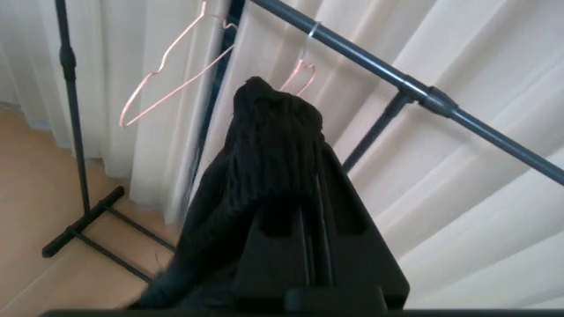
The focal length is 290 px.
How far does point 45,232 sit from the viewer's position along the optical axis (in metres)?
1.163

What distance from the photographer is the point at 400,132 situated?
0.735m

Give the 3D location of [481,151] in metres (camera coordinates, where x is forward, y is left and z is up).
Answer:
(0.658, -0.462, 0.019)

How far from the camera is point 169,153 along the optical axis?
1.171 m

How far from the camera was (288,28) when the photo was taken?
0.687 m

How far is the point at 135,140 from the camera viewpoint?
117.8cm

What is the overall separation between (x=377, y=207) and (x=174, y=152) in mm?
781

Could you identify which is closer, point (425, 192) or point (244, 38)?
point (244, 38)

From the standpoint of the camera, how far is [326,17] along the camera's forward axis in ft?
1.980

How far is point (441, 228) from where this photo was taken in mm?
797

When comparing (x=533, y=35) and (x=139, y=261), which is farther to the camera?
(x=139, y=261)

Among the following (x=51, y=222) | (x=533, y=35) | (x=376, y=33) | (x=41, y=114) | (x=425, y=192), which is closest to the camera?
(x=533, y=35)

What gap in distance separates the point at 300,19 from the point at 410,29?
0.258m

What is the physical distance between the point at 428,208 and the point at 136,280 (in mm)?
1142

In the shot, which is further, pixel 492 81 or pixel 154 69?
pixel 154 69

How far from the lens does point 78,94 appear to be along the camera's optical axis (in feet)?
3.742

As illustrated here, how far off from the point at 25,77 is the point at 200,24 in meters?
1.020

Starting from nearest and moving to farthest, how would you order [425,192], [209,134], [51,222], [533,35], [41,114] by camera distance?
1. [533,35]
2. [425,192]
3. [209,134]
4. [51,222]
5. [41,114]

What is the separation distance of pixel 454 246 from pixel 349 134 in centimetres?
47.9

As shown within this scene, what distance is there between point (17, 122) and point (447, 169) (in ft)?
6.259

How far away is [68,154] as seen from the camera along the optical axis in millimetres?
1437

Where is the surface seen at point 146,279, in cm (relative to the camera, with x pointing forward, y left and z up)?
(118.1, 55.4, -49.4)

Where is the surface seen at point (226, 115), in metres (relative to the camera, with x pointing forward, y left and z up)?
(0.857, 0.160, 0.132)
